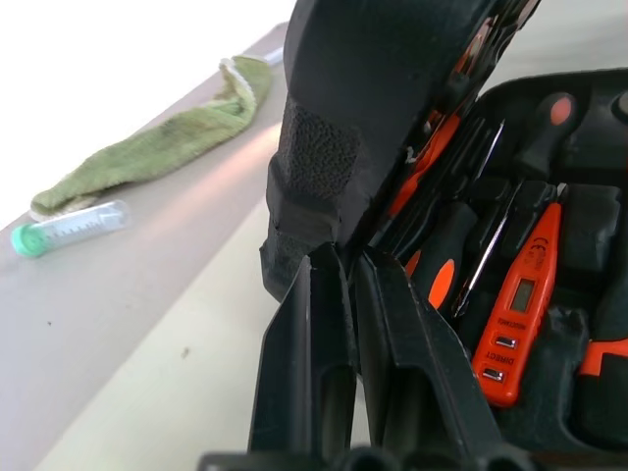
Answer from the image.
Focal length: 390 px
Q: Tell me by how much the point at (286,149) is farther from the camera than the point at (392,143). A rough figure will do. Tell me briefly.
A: Something like 23 millimetres.
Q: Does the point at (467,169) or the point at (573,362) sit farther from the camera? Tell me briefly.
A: Probably the point at (467,169).
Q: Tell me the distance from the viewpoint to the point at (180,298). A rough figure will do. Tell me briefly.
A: I'd estimate 196 millimetres.
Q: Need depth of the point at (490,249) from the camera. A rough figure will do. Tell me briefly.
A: Maybe 142 millimetres.
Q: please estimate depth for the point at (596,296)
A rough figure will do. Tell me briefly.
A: 130 millimetres, roughly.
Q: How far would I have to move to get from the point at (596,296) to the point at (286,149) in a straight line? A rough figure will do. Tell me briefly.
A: Just about 116 millimetres.
